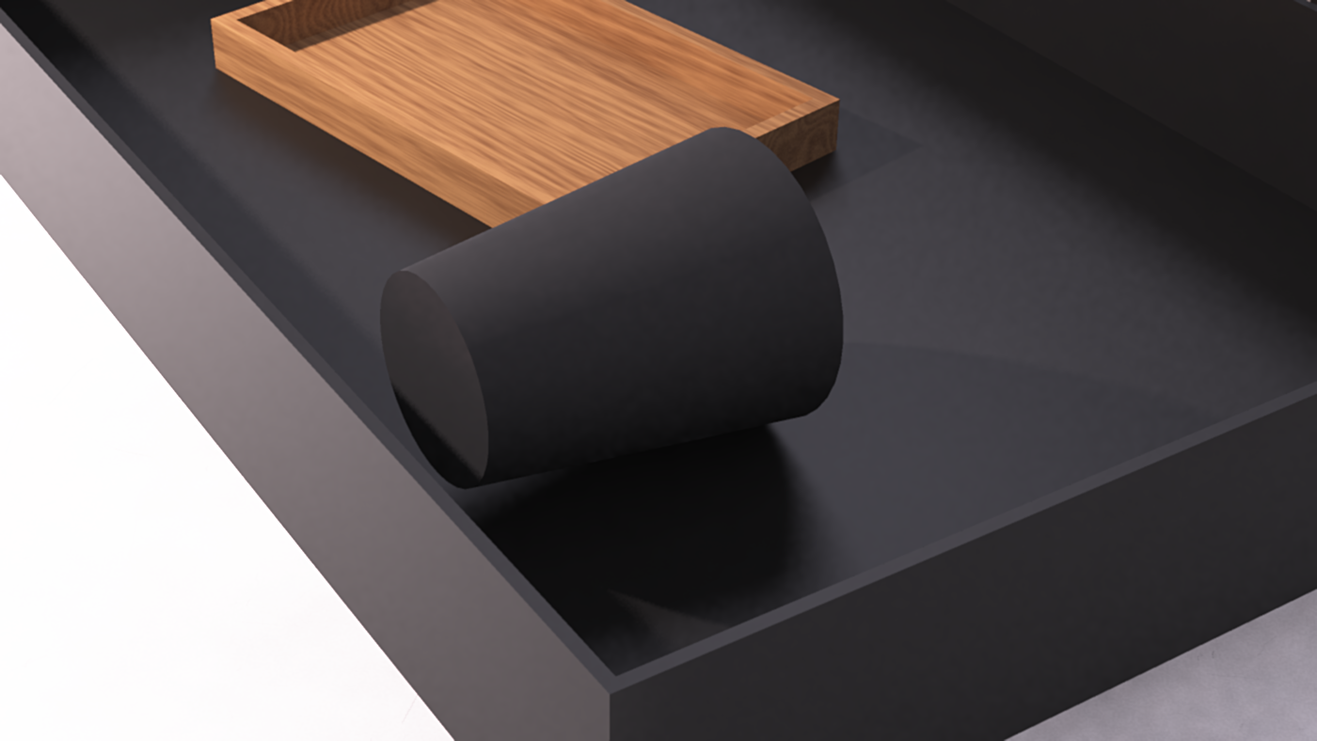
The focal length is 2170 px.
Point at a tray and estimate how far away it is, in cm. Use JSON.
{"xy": [512, 90], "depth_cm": 85.2}
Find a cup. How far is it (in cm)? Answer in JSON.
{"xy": [619, 318], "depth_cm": 59.5}
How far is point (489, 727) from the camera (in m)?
0.535
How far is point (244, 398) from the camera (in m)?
0.626
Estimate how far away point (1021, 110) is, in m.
0.852
